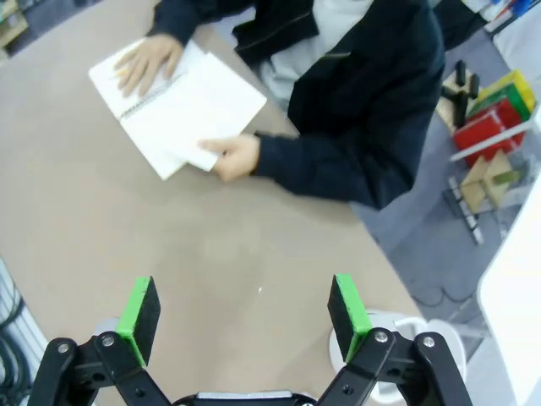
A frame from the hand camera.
Pixel column 122, row 175 appears at a camera distance of 484 millimetres.
Between pixel column 114, row 235 and pixel column 89, row 380, the lens is nearest to pixel column 89, row 380.
In this image, the depth of pixel column 226, row 380 is roughly 468 millimetres.
